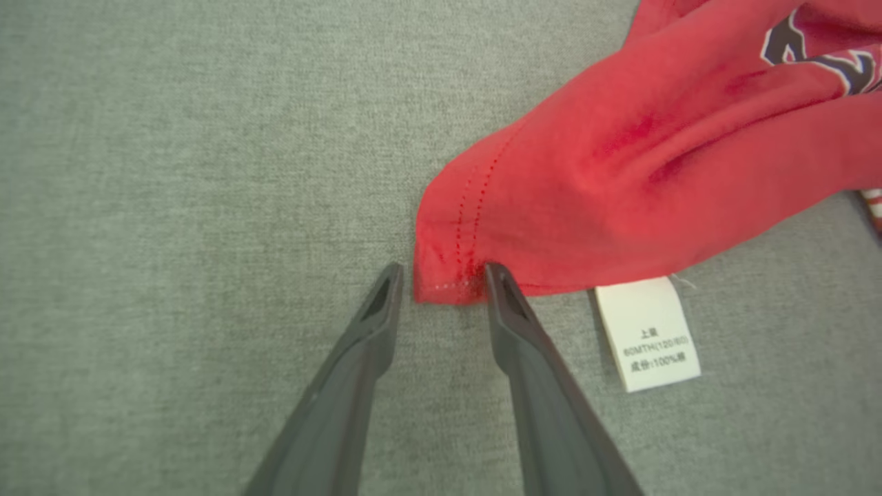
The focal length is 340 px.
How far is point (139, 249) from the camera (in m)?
0.086
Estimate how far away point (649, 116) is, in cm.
10.1
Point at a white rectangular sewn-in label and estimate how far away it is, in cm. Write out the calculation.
Location: (641, 311)
Opposite edges: (633, 282), (664, 384)
Apparent size = sqrt((664 - 633)**2 + (384 - 282)**2) = 107 px
Real size ~ 3.2 cm
Depth = focal length * real size / apparent size = 340 * 3.2 / 107 = 10.2 cm
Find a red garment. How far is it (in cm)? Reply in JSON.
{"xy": [703, 135], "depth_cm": 10.4}
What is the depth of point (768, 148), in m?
0.107
